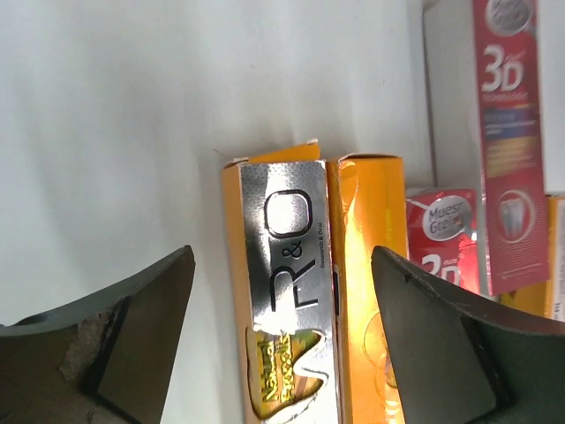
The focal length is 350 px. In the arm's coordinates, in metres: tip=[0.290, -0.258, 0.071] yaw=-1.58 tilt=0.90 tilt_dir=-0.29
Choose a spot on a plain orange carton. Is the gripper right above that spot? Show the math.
Plain orange carton: at (362, 213)
Where the gripper would land: (265, 248)
Error right in the picture ≈ 0.052 m
Error up in the picture ≈ 0.016 m
Picture right, in the arm's axes = (cos(yaw), sin(yaw)) = (cos(-1.58), sin(-1.58)) = (-0.009, -1.000)
Picture up, in the arm's axes = (-sin(yaw), cos(yaw)) = (1.000, -0.009)
Move = error right * picture right + error up * picture up = 0.052 * (-0.009, -1.000) + 0.016 * (1.000, -0.009) = (0.016, -0.052) m
Target = tip + move = (0.290, -0.258) + (0.016, -0.052) = (0.306, -0.310) m
Length of the move = sqrt(0.016^2 + (-0.052)^2) = 0.054 m
Lined up (within 0.02 m)? 0.054 >= 0.02, so no
